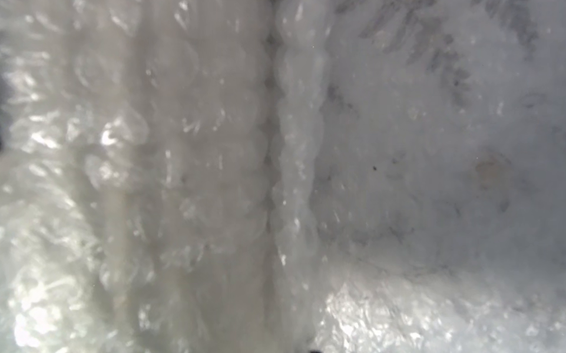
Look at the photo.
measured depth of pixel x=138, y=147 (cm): 7.5
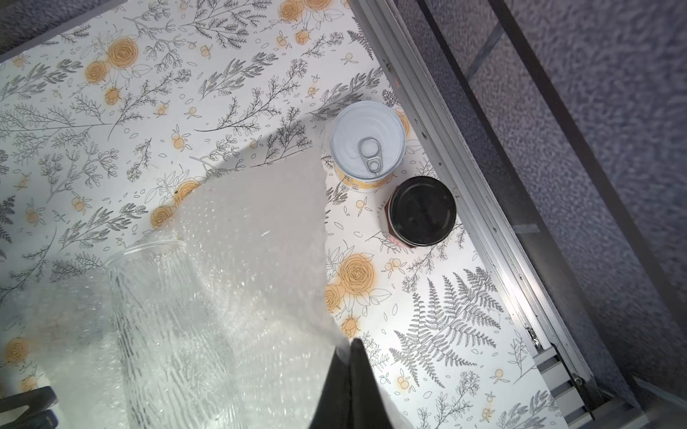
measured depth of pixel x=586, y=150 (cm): 20.0
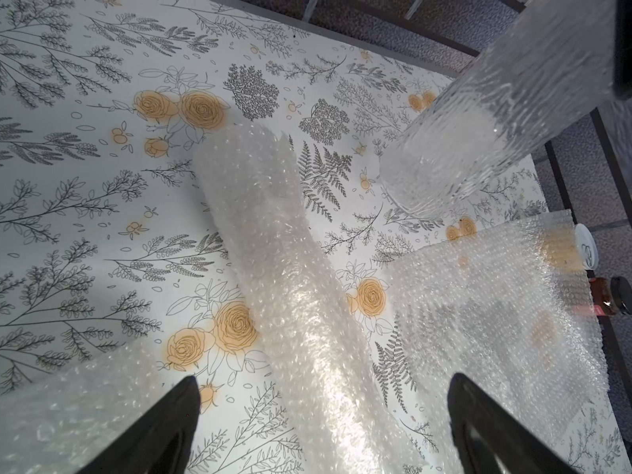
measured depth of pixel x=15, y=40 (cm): 20.6
